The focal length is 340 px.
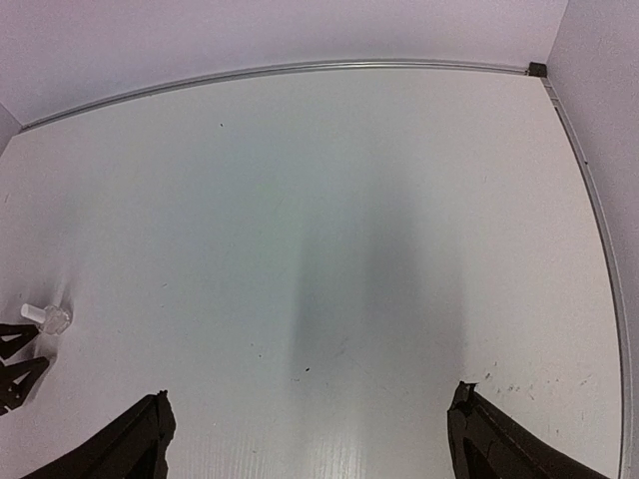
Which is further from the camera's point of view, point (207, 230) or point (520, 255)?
point (207, 230)

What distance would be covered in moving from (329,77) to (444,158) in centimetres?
20.5

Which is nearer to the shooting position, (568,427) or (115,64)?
(568,427)

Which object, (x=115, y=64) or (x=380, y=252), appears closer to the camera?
(x=380, y=252)

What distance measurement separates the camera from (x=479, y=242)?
318 millimetres

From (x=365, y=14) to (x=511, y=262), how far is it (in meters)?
0.382

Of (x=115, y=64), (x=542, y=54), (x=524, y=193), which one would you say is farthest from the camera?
(x=115, y=64)

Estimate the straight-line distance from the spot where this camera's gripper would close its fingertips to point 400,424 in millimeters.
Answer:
211

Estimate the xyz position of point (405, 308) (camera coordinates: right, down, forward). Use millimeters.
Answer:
(86, 62, 303)

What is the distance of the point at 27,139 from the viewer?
0.557 metres

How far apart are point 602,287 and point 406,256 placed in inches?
8.85

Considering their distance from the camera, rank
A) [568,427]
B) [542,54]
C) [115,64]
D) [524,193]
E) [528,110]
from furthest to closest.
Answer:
[115,64] → [542,54] → [528,110] → [524,193] → [568,427]

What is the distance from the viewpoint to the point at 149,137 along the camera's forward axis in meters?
0.459

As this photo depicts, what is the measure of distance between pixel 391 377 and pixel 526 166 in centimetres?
28.5

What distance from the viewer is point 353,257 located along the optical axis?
0.332 meters

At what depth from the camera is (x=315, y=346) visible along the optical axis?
0.301 metres

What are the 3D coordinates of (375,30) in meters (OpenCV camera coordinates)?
(0.094, -0.309, 0.436)

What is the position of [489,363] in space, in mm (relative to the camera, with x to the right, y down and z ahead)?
(159, 111, 268)

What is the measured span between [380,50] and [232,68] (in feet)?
0.801

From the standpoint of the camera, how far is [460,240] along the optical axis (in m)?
0.322

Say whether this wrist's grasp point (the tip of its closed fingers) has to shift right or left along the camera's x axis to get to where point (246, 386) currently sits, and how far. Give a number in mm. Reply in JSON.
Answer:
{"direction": "left", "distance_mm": 63}

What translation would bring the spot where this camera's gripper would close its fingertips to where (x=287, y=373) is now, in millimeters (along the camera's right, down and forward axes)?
(-25, 69, 200)

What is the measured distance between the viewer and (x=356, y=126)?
40.4 cm

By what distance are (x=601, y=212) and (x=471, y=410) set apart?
1.252 feet

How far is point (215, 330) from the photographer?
0.320 meters

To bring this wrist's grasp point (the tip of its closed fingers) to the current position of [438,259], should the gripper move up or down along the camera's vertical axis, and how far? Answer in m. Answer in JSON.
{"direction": "up", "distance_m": 0.032}

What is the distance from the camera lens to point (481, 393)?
25.9 cm
